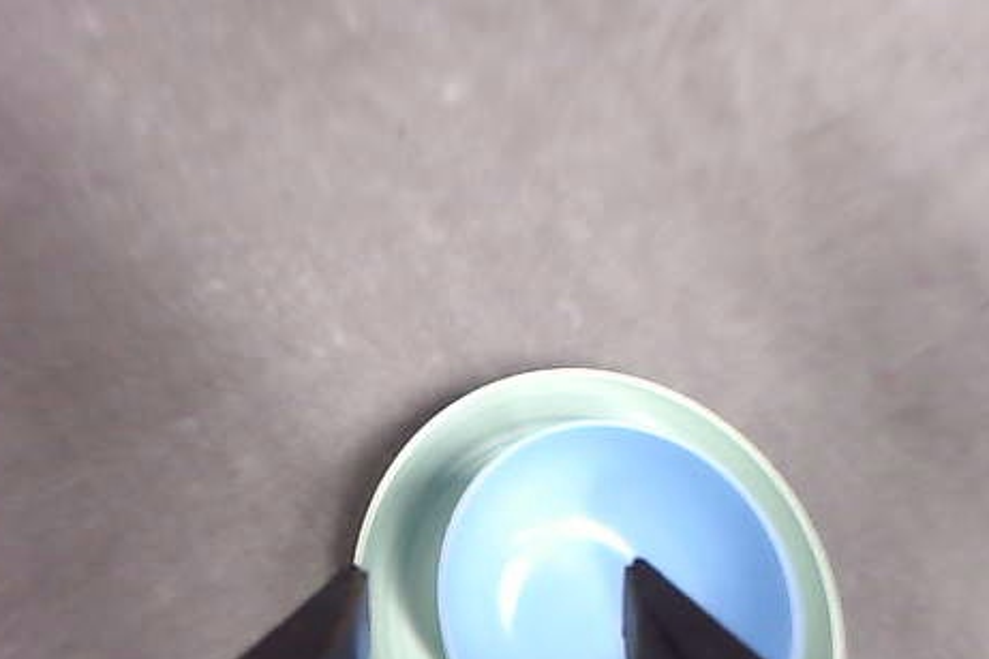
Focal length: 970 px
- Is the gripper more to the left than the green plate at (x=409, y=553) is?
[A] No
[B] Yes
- A
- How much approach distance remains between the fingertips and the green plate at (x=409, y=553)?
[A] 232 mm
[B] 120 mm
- A
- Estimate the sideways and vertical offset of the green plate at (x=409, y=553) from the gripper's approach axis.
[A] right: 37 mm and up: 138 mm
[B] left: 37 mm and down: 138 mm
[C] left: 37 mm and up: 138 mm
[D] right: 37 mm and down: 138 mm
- B
